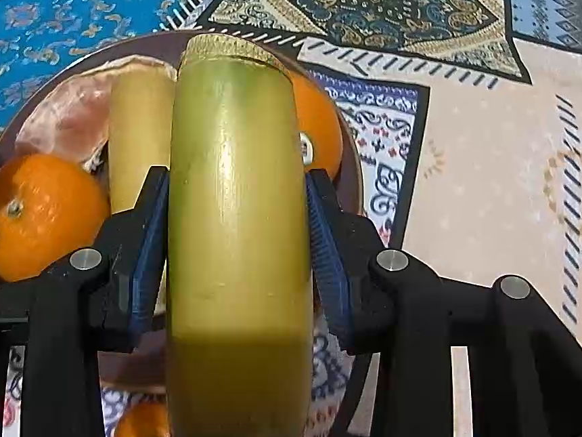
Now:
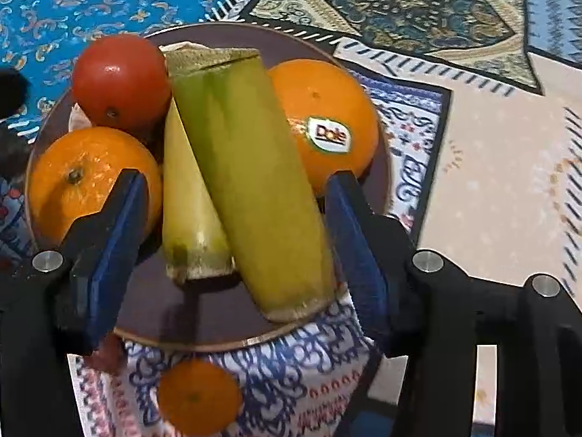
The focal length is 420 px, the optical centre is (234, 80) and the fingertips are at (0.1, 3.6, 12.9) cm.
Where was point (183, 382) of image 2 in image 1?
[142, 425]
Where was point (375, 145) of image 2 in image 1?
[341, 154]
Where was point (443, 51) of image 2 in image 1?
[418, 44]
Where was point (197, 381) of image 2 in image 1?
[155, 424]
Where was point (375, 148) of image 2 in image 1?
[341, 158]
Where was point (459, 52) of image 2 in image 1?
[436, 44]
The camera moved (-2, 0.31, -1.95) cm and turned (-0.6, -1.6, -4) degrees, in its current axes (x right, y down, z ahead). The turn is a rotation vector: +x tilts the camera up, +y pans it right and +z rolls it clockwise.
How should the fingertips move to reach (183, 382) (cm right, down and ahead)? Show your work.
In image 1: (142, 425)
Lens distortion: too large to triangulate
Depth by eye: about 13.2 cm
Right of the camera: about -2.0 cm
Down from the camera: about 11.8 cm
Offset = (right, down, depth) - fingertips = (-2.0, 11.8, 13.2) - (0.1, 3.6, 12.9) = (-2.1, 8.2, 0.3) cm
Between the fingers? no
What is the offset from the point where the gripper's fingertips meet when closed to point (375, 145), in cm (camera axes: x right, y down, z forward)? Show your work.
In image 1: (341, 154)
Lens distortion: too large to triangulate
Depth by eye: about 18.4 cm
Right of the camera: about 6.5 cm
Down from the camera: about 3.0 cm
Offset = (right, down, depth) - fingertips = (6.5, 3.0, 18.4) - (0.1, 3.6, 12.9) = (6.4, -0.6, 5.5) cm
Between the fingers? no
